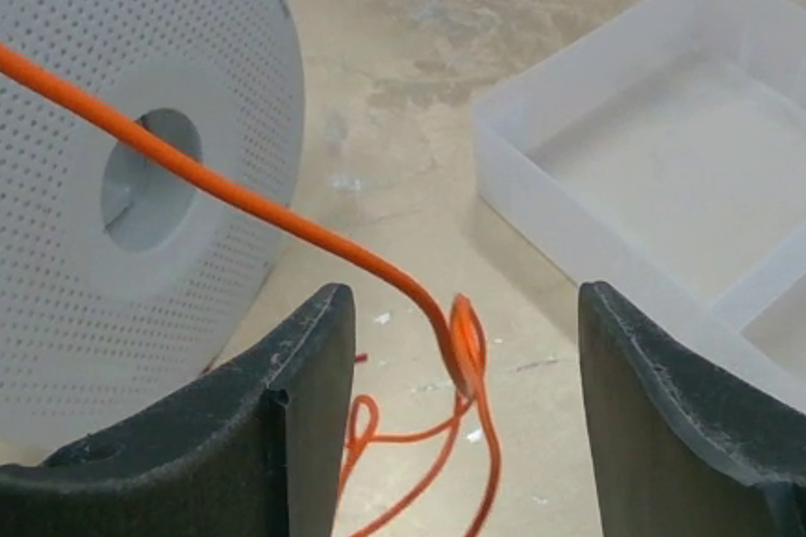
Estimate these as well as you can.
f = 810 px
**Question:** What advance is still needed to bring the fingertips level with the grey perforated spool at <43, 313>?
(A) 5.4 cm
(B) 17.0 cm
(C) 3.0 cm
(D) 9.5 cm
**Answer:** (A)

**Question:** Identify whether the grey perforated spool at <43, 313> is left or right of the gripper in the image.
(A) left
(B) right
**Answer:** (A)

